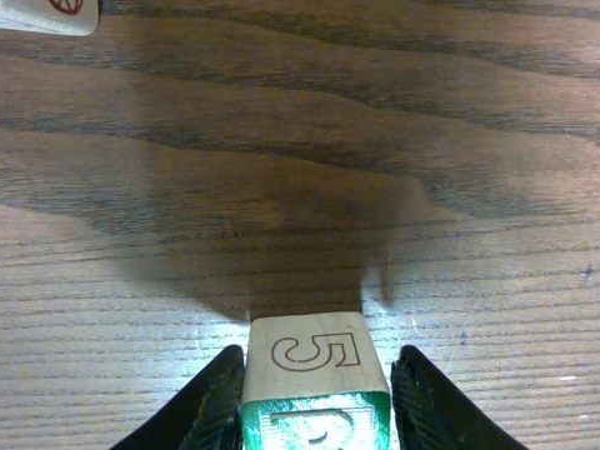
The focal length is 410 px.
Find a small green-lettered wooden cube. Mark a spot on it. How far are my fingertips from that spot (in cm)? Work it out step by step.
Where the fingertips would meet: pixel (312, 369), depth ≈ 9.5 cm
Small green-lettered wooden cube: pixel (315, 395), depth ≈ 7.9 cm
Forward = object depth - fingertip depth = 7.9 - 9.5 = -1.6 cm
Right of the fingertips ≈ 0.1 cm
Down from the fingertips ≈ -0.1 cm
Straight-line distance = √(forward² + right² + down²) = √((-1.6)² + 0.1² + (-0.1)²) = 1.6 cm
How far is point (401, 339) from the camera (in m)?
0.113
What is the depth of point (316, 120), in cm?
9.2
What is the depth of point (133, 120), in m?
0.088
